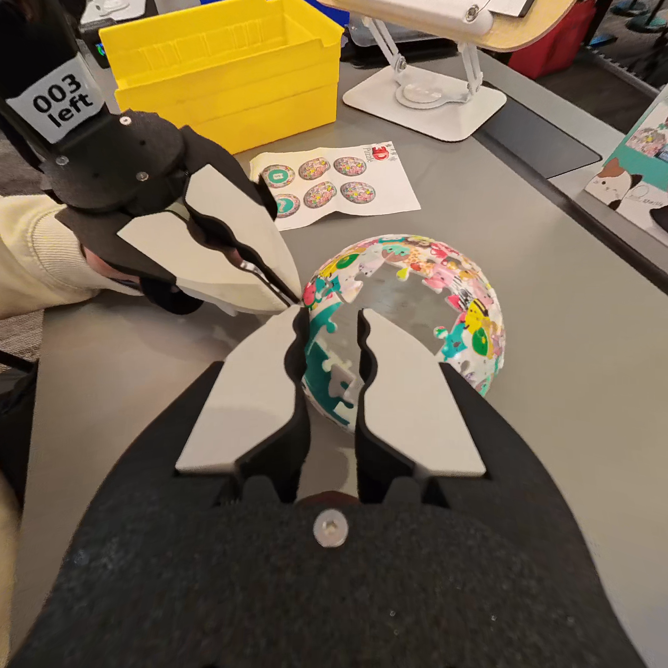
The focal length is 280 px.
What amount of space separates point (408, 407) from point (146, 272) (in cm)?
13.7

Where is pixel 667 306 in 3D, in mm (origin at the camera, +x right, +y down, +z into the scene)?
(311, -25, 262)

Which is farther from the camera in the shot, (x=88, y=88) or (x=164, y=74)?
(x=164, y=74)

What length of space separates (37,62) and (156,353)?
0.669ft

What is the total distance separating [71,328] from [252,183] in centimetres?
26.6

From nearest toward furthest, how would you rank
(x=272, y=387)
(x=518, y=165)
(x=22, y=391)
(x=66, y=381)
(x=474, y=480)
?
(x=474, y=480)
(x=272, y=387)
(x=66, y=381)
(x=22, y=391)
(x=518, y=165)

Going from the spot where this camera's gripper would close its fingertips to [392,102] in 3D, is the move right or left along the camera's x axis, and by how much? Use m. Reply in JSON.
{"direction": "right", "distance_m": 0.095}

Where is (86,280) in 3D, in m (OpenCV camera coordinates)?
(-0.222, -0.048, 0.252)

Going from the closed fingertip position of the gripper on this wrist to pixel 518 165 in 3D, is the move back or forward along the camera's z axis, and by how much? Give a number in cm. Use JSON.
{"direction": "forward", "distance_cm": 22.7}

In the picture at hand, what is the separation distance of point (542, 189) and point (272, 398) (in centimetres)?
43.1

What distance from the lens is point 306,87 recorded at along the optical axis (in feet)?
1.247

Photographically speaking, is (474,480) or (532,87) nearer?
(474,480)

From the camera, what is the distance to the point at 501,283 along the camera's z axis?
28.5 centimetres

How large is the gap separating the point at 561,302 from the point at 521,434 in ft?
0.465

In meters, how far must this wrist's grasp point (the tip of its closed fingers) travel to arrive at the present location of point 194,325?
0.195

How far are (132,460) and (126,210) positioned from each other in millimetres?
146

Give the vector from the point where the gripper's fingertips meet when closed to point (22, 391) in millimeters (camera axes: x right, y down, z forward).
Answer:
(-349, 75, 172)

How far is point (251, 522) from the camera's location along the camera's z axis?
0.050 metres

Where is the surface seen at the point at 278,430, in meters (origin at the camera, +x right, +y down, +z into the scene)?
(-0.014, 0.024, 0.070)

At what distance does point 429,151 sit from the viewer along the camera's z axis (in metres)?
0.395

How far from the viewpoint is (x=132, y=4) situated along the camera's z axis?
31.81 inches

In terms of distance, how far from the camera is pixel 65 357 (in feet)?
0.883

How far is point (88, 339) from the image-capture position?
0.277 m

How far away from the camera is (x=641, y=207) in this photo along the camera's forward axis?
29.9 centimetres

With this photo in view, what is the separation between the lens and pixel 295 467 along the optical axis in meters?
0.077

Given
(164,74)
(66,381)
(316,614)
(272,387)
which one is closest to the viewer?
(316,614)

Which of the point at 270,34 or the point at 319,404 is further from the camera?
the point at 270,34
